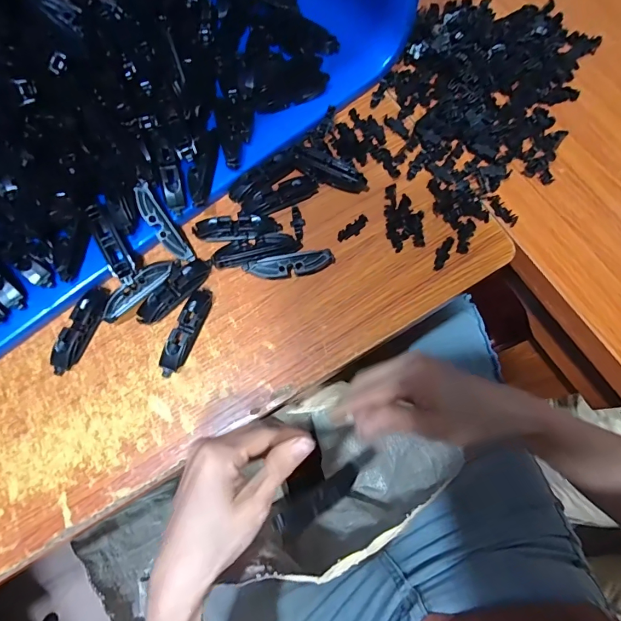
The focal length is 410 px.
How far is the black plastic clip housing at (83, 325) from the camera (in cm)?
35.8
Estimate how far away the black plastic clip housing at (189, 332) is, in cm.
35.8
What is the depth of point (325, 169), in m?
0.392
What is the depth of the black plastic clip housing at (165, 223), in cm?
37.1
